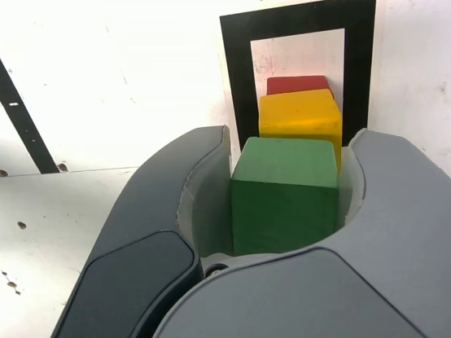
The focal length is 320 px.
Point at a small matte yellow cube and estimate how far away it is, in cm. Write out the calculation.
Location: (299, 115)
Edges: (260, 129), (341, 129)
Size in pixels = 341 - 260 = 81 px
True size ~ 4.0 cm
Depth = focal length * true size / size in pixels = 320 * 4.0 / 81 = 15.8 cm
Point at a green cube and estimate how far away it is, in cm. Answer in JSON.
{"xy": [269, 202], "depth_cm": 12.0}
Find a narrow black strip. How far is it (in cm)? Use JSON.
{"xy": [0, 85], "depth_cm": 25.0}
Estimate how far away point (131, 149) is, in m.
0.269
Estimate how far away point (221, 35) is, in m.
0.213
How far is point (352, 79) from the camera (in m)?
0.219
